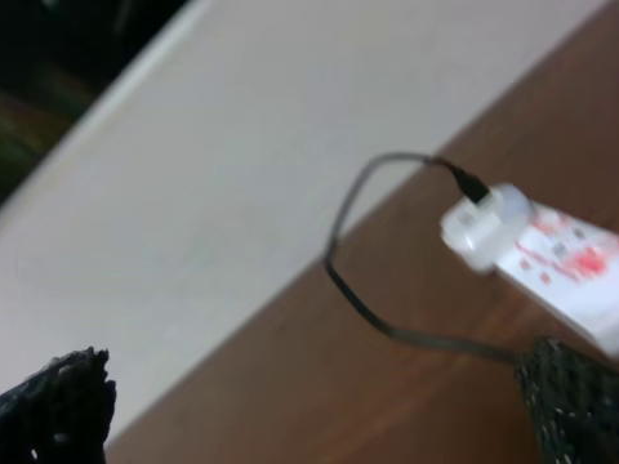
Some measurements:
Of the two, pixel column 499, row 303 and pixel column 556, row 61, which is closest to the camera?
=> Pixel column 499, row 303
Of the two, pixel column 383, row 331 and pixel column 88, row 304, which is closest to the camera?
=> Pixel column 383, row 331
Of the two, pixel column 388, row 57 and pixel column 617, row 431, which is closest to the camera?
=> Pixel column 617, row 431
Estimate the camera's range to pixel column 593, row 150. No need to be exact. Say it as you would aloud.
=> Three hundred eighty millimetres
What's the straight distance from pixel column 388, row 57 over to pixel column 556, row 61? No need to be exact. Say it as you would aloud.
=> Two hundred twenty millimetres
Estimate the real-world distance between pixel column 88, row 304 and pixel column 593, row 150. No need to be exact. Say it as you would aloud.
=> Six hundred seventy-two millimetres
